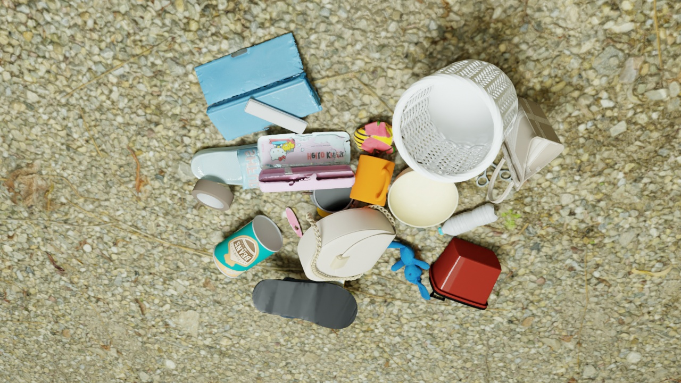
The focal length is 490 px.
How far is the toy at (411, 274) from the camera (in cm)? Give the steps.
Endpoints: (392, 241), (429, 299)
Real size: about 17.1 cm
Apparent size = sqrt((429 - 392)^2 + (299 - 241)^2) = 69 px
Distance from the camera = focal length * real size / apparent size = 490 * 17.1 / 69 = 121.4 cm
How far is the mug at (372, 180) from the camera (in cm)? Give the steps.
Endpoints: (378, 157), (366, 203)
Real size: about 10.0 cm
Apparent size = sqrt((378 - 366)^2 + (203 - 157)^2) = 48 px
Distance from the camera = focal length * real size / apparent size = 490 * 10.0 / 48 = 102.1 cm
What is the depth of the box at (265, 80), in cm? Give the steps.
Endpoints: (206, 113), (308, 79)
Real size: about 22.1 cm
Apparent size = sqrt((308 - 206)^2 + (113 - 79)^2) = 108 px
Distance from the camera = focal length * real size / apparent size = 490 * 22.1 / 108 = 100.3 cm
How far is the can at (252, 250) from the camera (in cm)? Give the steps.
Endpoints: (218, 269), (277, 225)
Real size: about 17.9 cm
Apparent size = sqrt((277 - 218)^2 + (269 - 225)^2) = 74 px
Distance from the camera = focal length * real size / apparent size = 490 * 17.9 / 74 = 118.5 cm
